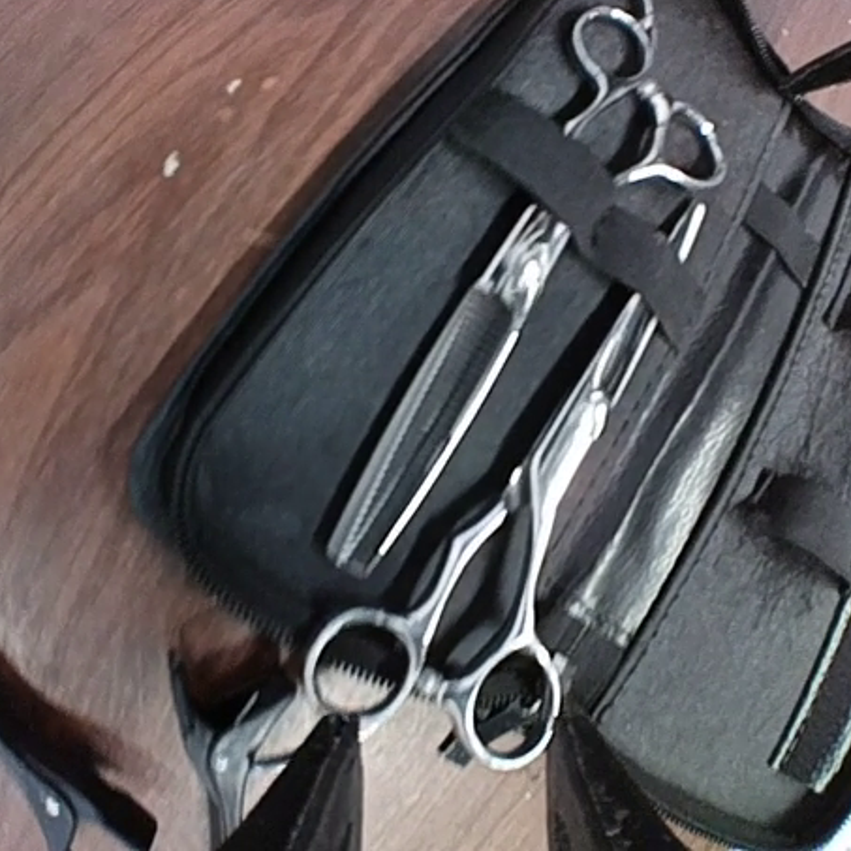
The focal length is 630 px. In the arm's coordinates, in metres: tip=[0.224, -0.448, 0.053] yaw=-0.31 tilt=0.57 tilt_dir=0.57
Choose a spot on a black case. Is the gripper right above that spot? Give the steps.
Black case: at (767, 541)
Where the gripper would land: (399, 680)
Gap right in the picture ≈ 0.099 m
Gap up in the picture ≈ 0.021 m
Picture right, in the arm's axes = (cos(yaw), sin(yaw)) = (cos(-0.31), sin(-0.31)) = (0.952, -0.305)
Picture up, in the arm's axes = (-sin(yaw), cos(yaw)) = (0.305, 0.952)
Move = gap right × picture right + gap up × picture up = 0.099 × (0.952, -0.305) + 0.021 × (0.305, 0.952) = (0.101, -0.010) m
Target = tip + move = (0.224, -0.448) + (0.101, -0.010) = (0.325, -0.458) m
Length of the move = √(0.101² + (-0.010)²) = 0.101 m
Lined up (within 0.02 m)? 0.101 ≥ 0.02, so no
